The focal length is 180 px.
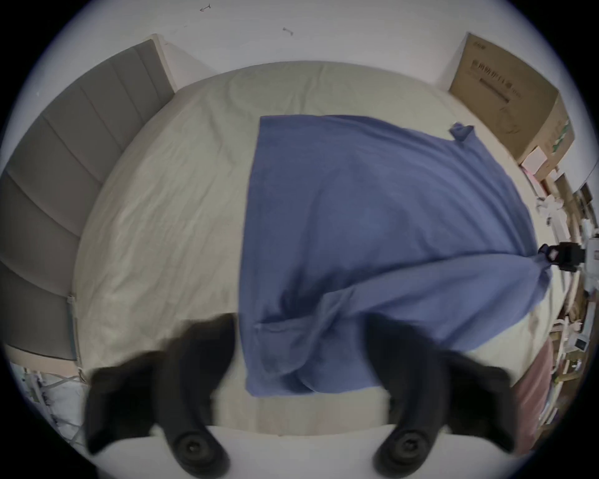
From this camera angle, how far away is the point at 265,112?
290 millimetres

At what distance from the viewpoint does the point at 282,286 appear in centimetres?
16.2

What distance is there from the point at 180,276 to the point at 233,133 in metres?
0.250

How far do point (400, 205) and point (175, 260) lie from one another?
0.280 m

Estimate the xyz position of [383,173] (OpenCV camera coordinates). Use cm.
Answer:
(11.5, -9.2, 21.5)

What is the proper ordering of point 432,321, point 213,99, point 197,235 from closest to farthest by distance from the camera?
point 432,321 → point 197,235 → point 213,99

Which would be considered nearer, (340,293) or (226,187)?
(340,293)

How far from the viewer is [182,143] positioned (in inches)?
10.63

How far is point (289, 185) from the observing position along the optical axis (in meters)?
0.209

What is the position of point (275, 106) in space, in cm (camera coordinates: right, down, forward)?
(-5.1, -27.7, 29.9)

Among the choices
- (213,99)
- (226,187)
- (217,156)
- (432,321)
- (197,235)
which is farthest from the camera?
(213,99)

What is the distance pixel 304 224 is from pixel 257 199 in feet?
0.215

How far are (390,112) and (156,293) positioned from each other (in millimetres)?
528

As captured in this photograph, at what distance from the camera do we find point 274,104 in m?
0.304

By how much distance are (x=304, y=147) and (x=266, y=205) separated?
0.115m

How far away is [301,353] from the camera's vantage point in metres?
0.135

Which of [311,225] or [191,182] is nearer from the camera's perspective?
[311,225]

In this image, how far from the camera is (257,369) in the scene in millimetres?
132

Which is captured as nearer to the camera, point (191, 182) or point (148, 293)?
point (148, 293)

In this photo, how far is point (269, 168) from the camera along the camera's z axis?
0.222 metres

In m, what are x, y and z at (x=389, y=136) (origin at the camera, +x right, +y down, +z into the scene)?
(0.158, -0.183, 0.253)

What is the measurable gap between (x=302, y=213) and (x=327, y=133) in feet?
0.527

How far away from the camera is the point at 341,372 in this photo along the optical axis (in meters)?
0.129
